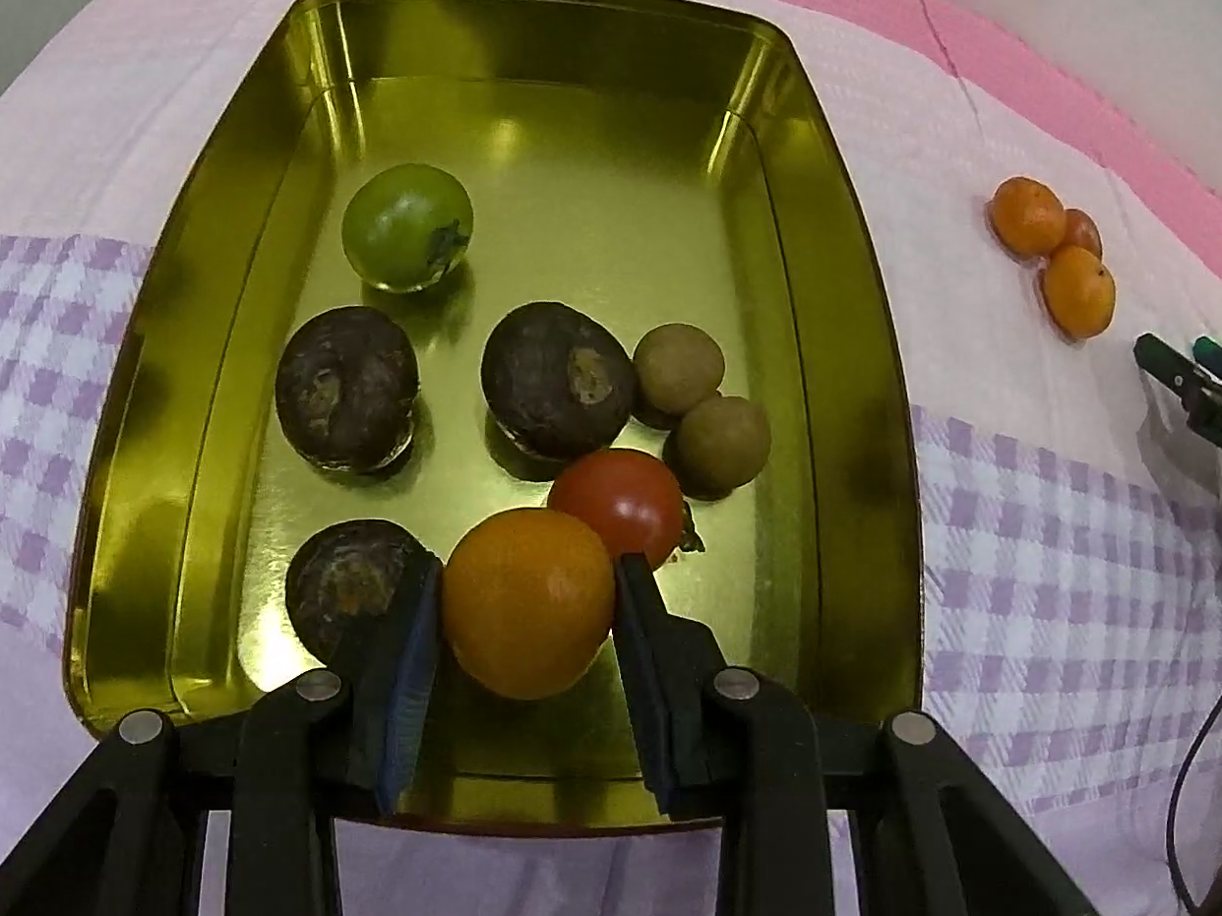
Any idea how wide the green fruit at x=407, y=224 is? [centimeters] About 3.7 centimeters across.
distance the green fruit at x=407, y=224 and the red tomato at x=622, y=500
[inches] It's about 3.4 inches.
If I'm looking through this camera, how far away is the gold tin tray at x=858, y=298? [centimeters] Somewhere near 13.6 centimeters.
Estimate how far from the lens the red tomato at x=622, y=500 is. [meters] 0.130 meters from the camera.
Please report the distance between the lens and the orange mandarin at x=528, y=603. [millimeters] Roughly 103 millimeters from the viewpoint.
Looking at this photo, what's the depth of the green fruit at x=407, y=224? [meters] 0.149 meters, roughly.
